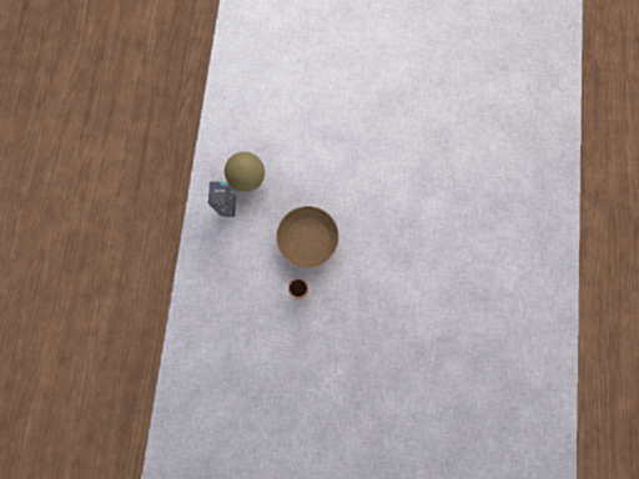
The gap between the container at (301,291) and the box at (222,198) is 15.8 centimeters.
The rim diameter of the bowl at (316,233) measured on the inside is 10.3 centimeters.
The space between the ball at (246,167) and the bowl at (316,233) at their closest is 6.9 centimeters.
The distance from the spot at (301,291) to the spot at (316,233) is 10.4 centimeters.
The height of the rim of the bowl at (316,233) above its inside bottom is 2.4 centimeters.
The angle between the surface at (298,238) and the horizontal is 0 degrees.
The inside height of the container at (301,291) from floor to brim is 5.1 centimeters.
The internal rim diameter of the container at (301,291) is 2.8 centimeters.
